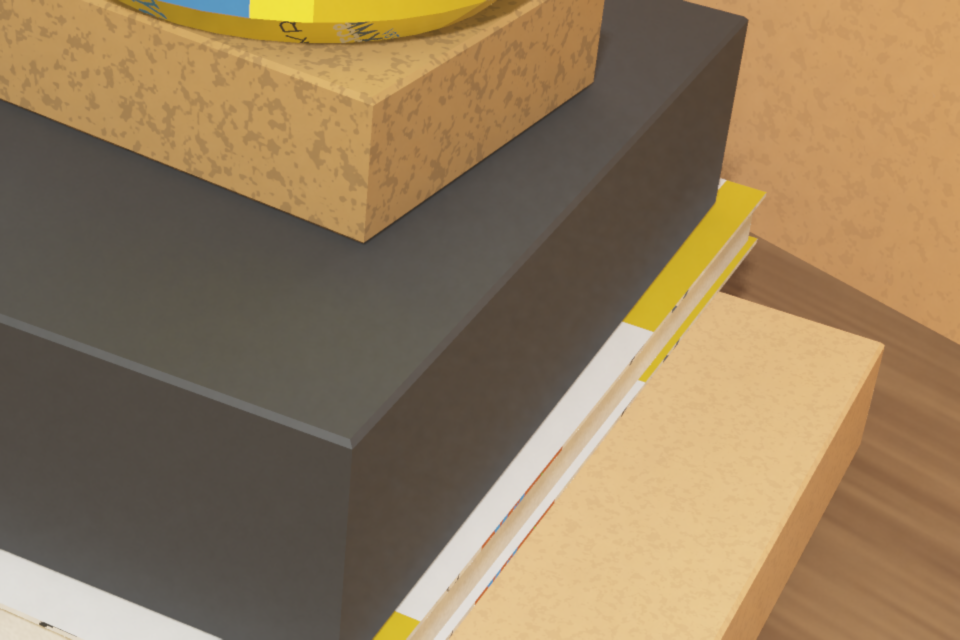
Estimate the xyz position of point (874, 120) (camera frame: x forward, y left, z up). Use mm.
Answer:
(418, -87, 44)

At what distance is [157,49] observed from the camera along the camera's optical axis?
28.1 centimetres

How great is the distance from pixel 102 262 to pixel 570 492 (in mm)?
95

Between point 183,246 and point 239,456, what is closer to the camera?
point 239,456

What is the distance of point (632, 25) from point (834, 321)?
104 millimetres

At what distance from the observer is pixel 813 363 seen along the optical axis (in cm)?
36.2

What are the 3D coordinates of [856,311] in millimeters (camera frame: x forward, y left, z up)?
(429, -86, 2)

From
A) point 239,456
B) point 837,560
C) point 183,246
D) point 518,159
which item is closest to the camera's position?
point 239,456

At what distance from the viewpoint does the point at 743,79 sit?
1.450 feet

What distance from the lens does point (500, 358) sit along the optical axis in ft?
0.926

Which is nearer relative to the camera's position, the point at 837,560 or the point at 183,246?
the point at 183,246

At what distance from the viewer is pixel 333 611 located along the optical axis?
25.2cm

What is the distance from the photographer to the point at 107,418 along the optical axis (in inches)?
9.96

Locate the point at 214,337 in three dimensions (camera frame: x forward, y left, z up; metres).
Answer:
(0.253, 0.036, -0.002)

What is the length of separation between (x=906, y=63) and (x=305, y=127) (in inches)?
7.12

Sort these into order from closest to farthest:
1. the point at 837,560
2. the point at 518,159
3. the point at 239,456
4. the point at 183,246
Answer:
the point at 239,456 → the point at 183,246 → the point at 518,159 → the point at 837,560

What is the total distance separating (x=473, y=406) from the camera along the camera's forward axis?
27.7cm

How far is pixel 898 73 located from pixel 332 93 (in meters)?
0.182

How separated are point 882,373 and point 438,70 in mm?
168

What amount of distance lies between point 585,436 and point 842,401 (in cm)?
5.5

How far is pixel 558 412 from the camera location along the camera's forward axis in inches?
12.56

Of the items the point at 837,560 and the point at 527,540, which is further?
the point at 837,560

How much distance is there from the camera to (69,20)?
0.288 m
